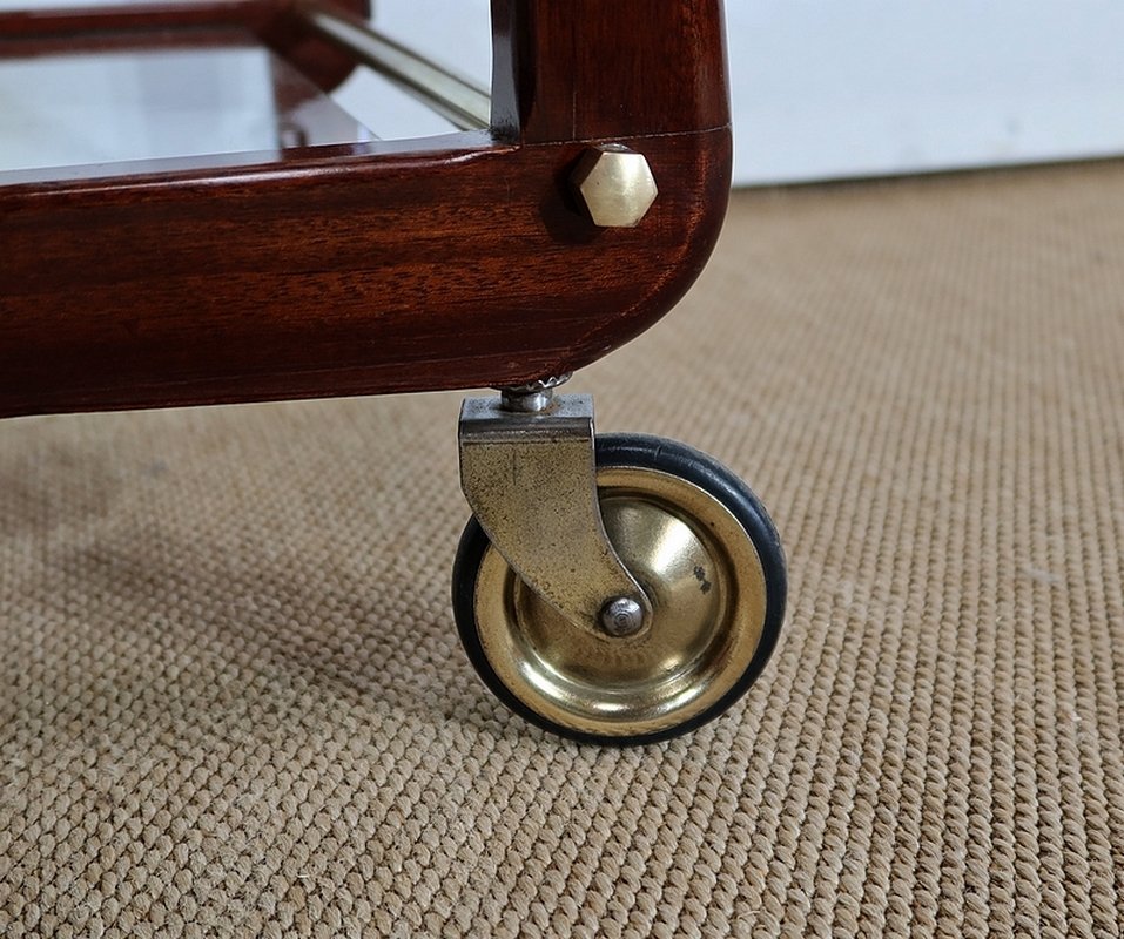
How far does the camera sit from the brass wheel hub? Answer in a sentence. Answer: That's 44.6 cm.
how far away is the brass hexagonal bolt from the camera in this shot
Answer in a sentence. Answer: The brass hexagonal bolt sits about 38.6 cm away.
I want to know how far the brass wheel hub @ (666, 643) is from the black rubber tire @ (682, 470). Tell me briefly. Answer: About 4.2 cm, straight-line.
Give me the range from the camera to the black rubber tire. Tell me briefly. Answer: Close to 42.9 cm.
